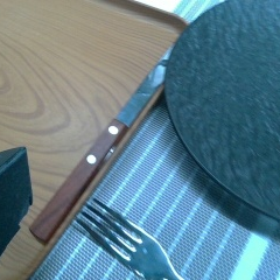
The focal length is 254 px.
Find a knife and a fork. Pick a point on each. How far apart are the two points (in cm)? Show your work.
Knife: at (103, 160), depth ≈ 18.3 cm
Fork: at (135, 245), depth ≈ 16.4 cm
Difference across the image ≈ 5.9 cm
Depth difference = 18.3 - 16.4 = 1.9 cm
Straight-line distance = √(difference across the image² + depth difference²) = √(5.9² + 1.9²) = 6.2 cm
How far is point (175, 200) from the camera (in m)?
0.175
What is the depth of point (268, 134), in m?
0.176
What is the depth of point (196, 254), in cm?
15.9
